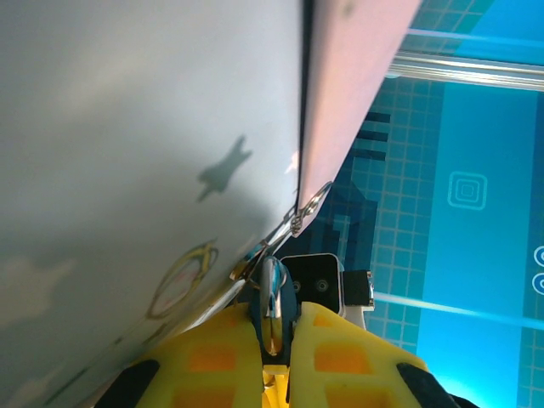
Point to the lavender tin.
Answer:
(128,127)

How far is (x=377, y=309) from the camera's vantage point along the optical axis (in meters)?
0.666

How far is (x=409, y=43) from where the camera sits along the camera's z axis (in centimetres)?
68.1

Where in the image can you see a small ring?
(312, 201)

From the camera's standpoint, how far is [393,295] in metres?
0.668

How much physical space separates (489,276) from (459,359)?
0.573 feet

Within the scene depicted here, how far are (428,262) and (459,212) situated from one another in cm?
12.3

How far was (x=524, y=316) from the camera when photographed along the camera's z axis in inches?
25.31

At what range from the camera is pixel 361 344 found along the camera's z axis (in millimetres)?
68

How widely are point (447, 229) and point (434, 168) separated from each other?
131 mm

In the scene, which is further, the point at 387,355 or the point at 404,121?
the point at 404,121

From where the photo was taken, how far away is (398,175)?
0.703 m

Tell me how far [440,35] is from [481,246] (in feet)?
1.411

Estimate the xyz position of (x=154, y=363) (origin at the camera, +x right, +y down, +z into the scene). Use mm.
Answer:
(-22, 30, 62)

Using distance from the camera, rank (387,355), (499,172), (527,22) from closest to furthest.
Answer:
(387,355) → (527,22) → (499,172)

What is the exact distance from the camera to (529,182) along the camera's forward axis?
2.226 ft

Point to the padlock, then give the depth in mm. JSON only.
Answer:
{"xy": [272, 299], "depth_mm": 71}

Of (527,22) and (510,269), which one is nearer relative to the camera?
(527,22)

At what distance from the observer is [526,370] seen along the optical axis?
63.0 cm

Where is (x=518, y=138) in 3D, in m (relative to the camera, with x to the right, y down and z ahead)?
(0.522, -0.136, 0.692)
